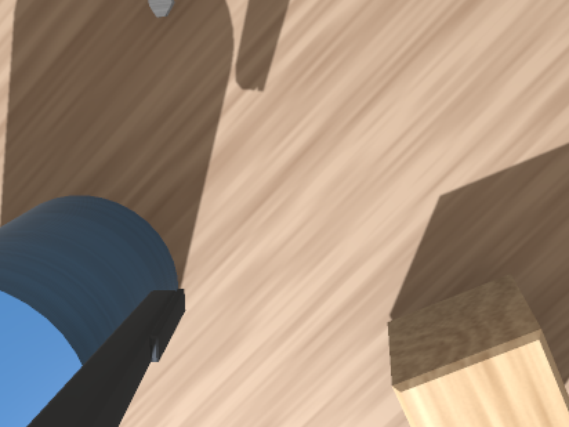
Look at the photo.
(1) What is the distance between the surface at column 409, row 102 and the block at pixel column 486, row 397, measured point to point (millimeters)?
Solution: Around 75 millimeters.
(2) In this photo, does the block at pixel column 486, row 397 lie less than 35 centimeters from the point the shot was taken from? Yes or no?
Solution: yes
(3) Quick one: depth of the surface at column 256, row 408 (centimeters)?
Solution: The camera is 21.2 centimeters from the surface at column 256, row 408.
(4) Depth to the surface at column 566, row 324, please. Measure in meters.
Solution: 0.194 meters.
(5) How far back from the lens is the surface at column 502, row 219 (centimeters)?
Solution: Depth: 18.8 centimeters.
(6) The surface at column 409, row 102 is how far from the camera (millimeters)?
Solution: Looks like 182 millimeters.
